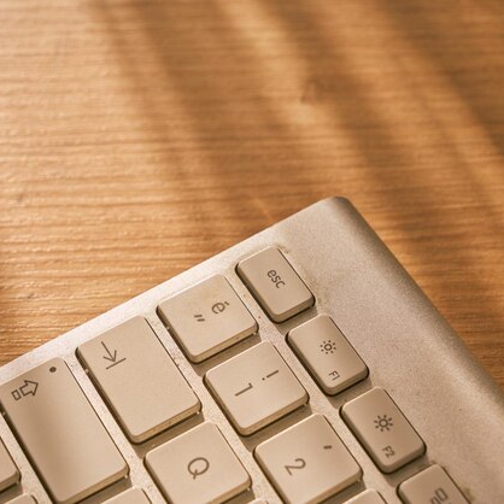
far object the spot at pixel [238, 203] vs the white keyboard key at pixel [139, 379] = The spot at pixel [238, 203]
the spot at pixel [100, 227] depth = 0.354 m
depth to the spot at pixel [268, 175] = 0.363 m
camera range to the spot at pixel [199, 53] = 0.386 m
